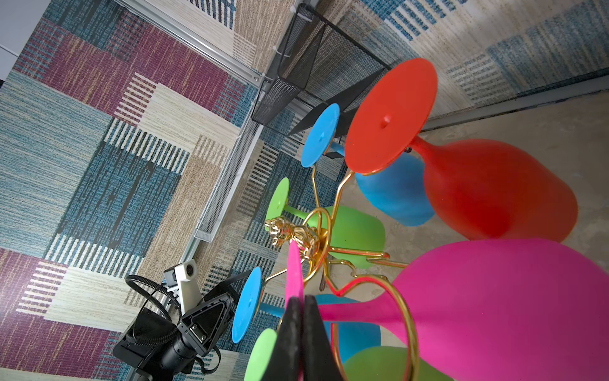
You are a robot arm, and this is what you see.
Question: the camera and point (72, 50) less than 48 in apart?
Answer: Yep.

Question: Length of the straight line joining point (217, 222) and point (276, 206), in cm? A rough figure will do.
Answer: 40 cm.

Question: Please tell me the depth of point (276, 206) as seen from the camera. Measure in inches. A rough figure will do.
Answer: 12 in.

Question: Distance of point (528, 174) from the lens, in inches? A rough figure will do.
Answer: 6 in.

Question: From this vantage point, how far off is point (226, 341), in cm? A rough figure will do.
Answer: 74 cm.

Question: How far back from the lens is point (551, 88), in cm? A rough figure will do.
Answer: 35 cm.

